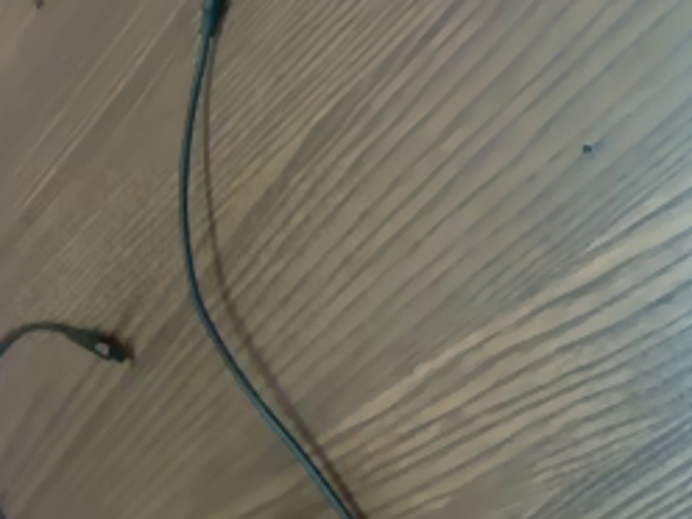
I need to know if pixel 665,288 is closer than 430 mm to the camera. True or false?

True.

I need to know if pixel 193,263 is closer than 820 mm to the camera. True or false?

True.

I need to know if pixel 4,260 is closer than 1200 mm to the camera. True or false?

True.

